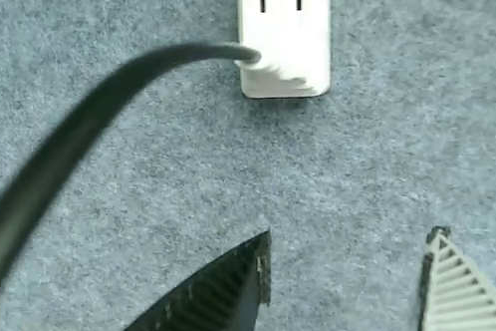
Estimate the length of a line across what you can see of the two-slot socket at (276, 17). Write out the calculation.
True size: about 2.9 cm
Edges: (238, 17), (330, 17)
Size in pixels = 330 - 238 = 92 px
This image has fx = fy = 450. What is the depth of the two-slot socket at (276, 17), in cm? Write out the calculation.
Depth = focal length * true size / size in pixels = 450 * 2.9 / 92 = 14.2 cm
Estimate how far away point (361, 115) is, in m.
0.168
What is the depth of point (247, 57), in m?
0.117
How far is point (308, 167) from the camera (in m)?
0.176
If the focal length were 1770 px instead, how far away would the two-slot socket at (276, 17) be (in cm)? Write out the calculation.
Depth = focal length * true size / size in pixels = 1770 * 2.9 / 92 = 55.8 cm
